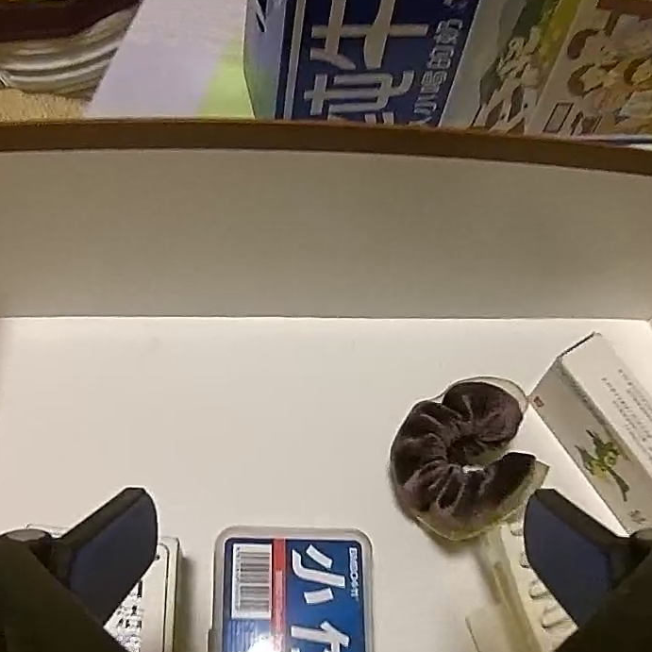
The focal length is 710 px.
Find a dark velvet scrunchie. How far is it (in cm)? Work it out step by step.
Position in the image: (459, 458)
Edges: (390, 484), (510, 447)
Span in the image = √((510 − 390)² + (484 − 447)²) = 126 px
True span ≈ 5.0 cm
Depth = focal length × true span / span in the image = 710 × 5.0 / 126 = 28.2 cm
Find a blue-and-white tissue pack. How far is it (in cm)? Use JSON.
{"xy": [292, 609], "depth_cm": 22.3}
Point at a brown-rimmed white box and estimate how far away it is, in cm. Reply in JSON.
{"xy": [323, 146], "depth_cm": 23.4}
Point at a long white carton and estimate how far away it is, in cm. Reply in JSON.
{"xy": [639, 458], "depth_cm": 26.4}
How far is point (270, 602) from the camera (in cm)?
22.4
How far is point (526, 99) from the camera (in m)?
0.375
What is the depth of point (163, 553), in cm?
22.8
